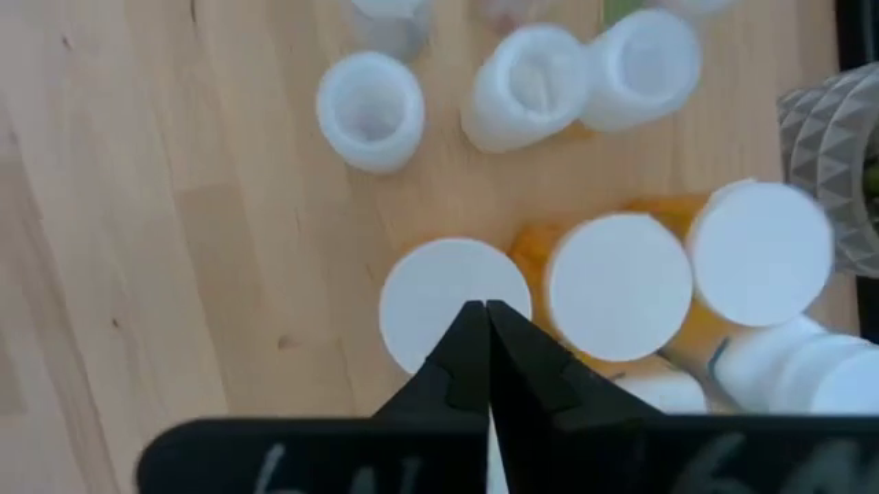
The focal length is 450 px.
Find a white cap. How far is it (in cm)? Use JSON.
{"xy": [456, 272], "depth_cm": 12.1}
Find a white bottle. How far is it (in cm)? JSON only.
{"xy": [526, 100], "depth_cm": 13.2}
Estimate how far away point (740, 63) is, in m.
0.19
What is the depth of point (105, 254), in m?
0.32
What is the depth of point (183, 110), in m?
0.31
